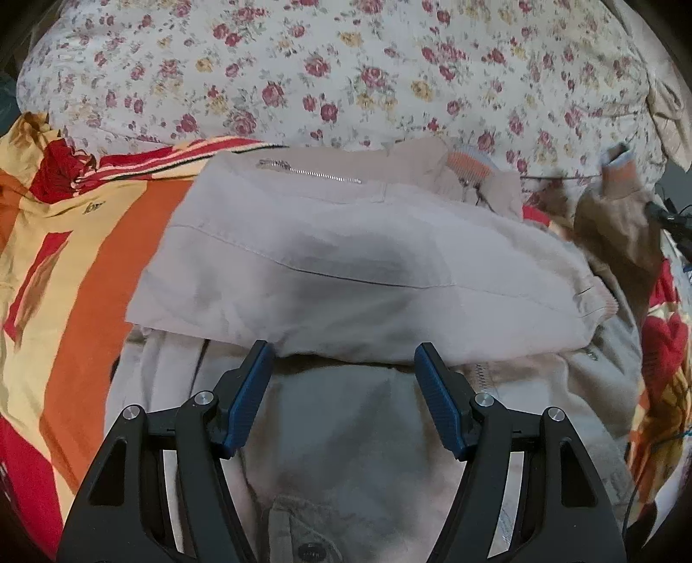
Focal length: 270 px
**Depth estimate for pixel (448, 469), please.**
0.098 m

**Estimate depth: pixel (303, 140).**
0.269 m

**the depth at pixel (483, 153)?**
0.272 m

